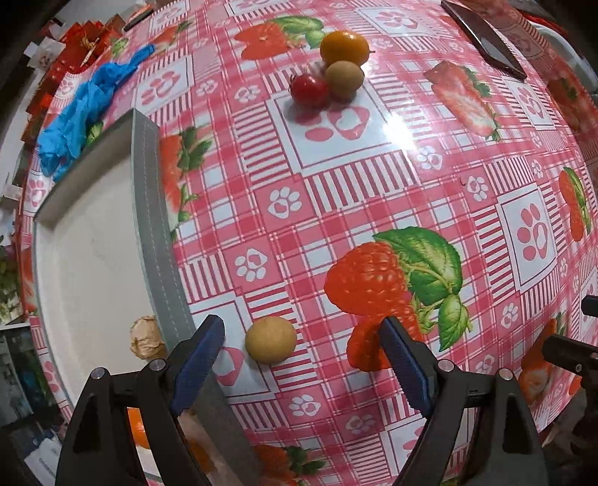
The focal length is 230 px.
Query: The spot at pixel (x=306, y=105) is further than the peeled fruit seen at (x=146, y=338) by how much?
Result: 0.8 inches.
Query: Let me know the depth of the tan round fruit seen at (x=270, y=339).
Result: 4.2 inches.
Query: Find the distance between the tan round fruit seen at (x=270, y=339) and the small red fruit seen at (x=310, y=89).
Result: 5.7 inches.
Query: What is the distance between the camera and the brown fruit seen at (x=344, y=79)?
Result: 4.4 inches.
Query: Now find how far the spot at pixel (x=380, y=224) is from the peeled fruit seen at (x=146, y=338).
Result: 6.0 inches.
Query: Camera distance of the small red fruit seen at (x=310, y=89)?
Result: 4.5 inches.
